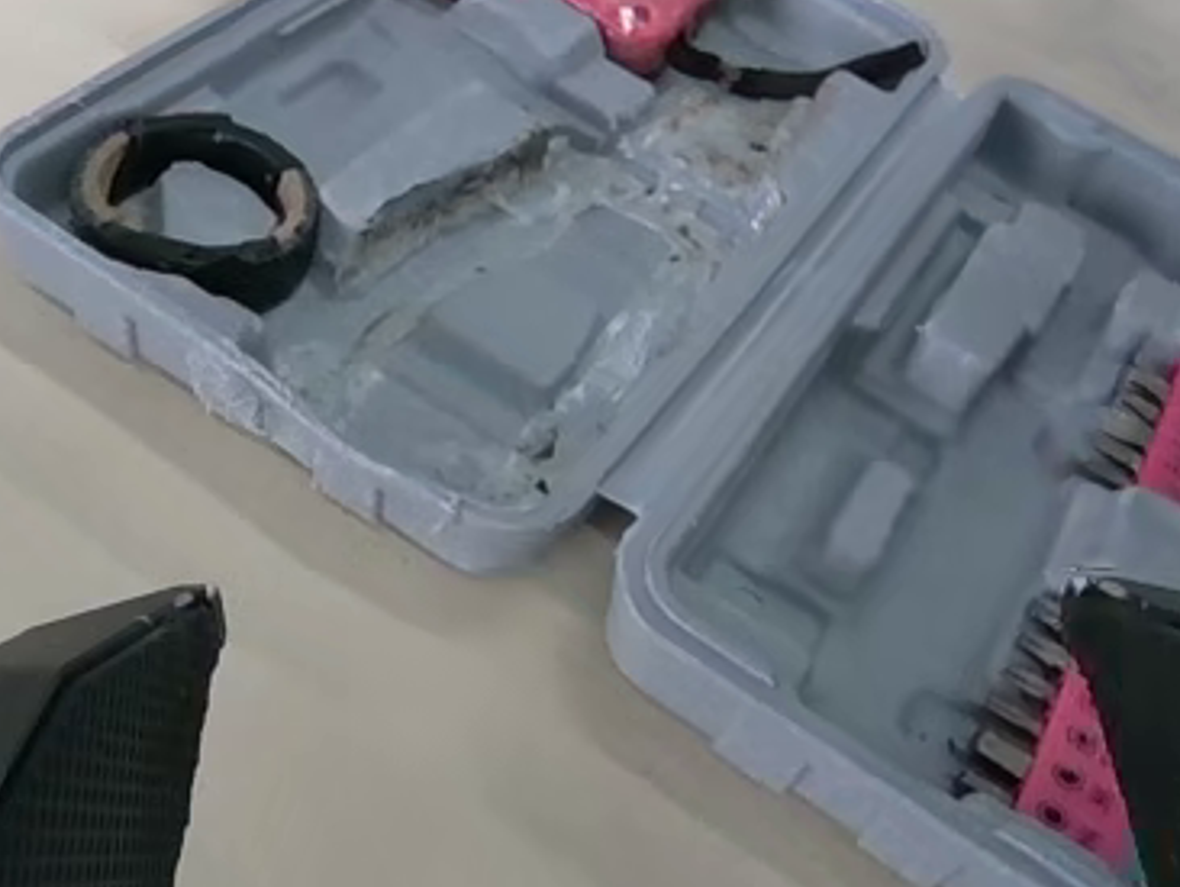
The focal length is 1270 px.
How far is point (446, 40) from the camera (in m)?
0.277
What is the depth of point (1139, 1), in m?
0.391
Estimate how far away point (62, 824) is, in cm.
7.2
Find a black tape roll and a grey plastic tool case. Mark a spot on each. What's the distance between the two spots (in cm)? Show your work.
Black tape roll: at (256, 275), depth ~ 21.4 cm
Grey plastic tool case: at (830, 327), depth ~ 22.7 cm
Gap in the image plane ~ 10.0 cm
Depth gap = 22.7 - 21.4 = 1.3 cm
Straight-line distance = sqrt(gap in the image plane**2 + depth gap**2) = sqrt(10.0**2 + 1.3**2) = 10.1 cm
